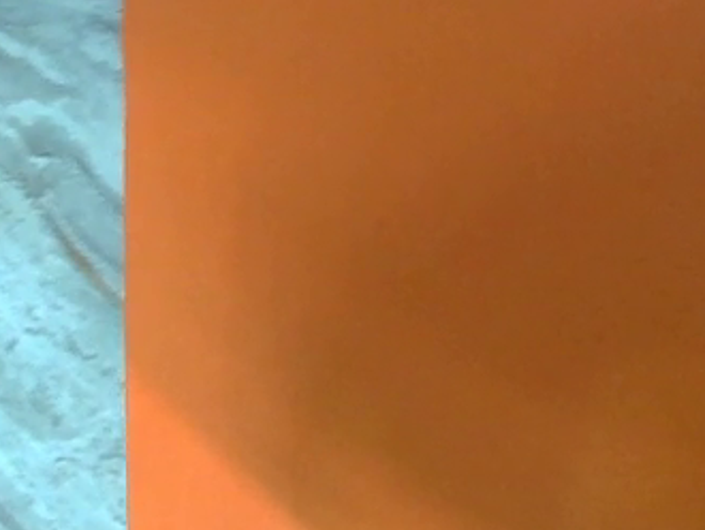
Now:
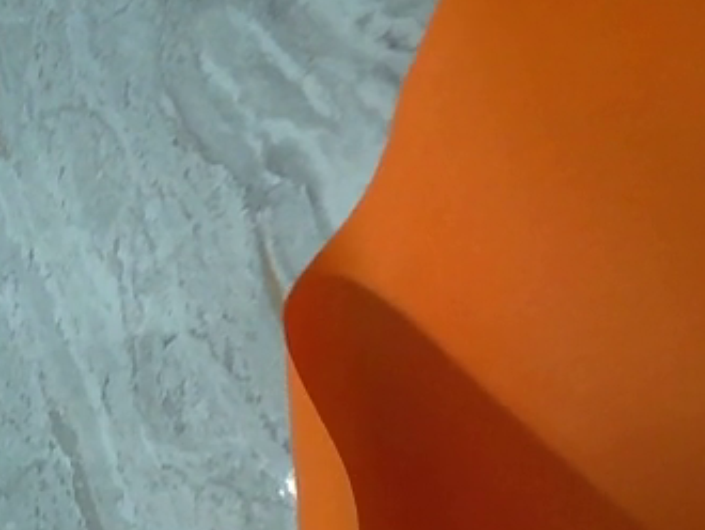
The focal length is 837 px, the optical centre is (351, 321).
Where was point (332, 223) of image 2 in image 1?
[110, 186]
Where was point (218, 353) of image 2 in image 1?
[60, 342]
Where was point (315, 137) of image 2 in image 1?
[61, 108]
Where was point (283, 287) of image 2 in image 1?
[91, 261]
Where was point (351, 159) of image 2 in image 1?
[102, 118]
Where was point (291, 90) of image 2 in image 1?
[21, 68]
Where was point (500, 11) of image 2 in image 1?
out of view
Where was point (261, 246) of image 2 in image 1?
[57, 229]
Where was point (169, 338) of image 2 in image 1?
[11, 344]
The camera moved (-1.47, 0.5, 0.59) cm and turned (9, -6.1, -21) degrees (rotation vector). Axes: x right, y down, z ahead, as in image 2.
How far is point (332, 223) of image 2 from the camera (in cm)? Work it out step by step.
In image 1: (110, 186)
Lens distortion: small
Corrected for the turn = (110, 186) rotated by (-9, 6.1, 21) degrees = (244, 259)
Parallax in x = 244 - 332 = -88 px
Pixels from centre = 244 - 351 = -107 px
Depth = (focal length · move right - pixels from centre · move ahead) / parallax = (837 · (-1.47) - (-107) · 0.59) / (-88) = (-1230.39 - (-63.13)) / (-88) = -1167.26 / (-88) = 13.3 cm
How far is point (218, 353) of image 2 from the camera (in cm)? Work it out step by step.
In image 1: (60, 342)
Lens distortion: small
Corrected for the turn = (60, 342) rotated by (-9, 6.1, 21) degrees = (141, 381)
Parallax in x = 141 - 218 = -77 px
Pixels from centre = 141 - 351 = -210 px
Depth = (focal length · move right - pixels from centre · move ahead) / parallax = (837 · (-1.47) - (-210) · 0.59) / (-77) = (-1230.39 - (-123.9)) / (-77) = -1106.49 / (-77) = 14.4 cm
